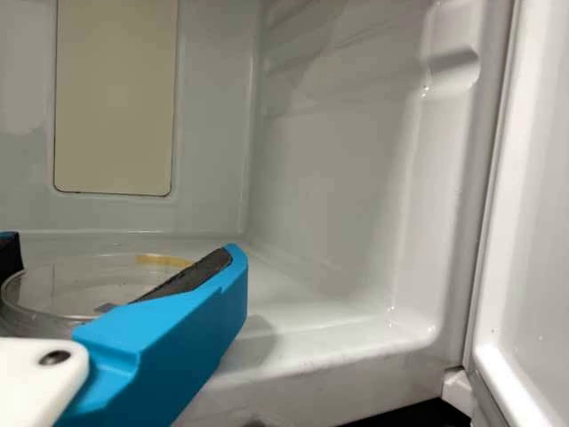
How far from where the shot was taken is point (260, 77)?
0.36m

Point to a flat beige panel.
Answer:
(116,99)

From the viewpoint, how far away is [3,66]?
28.9 cm

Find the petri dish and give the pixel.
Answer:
(62, 288)

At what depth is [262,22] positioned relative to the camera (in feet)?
1.14

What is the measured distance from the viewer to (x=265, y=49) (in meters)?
0.35
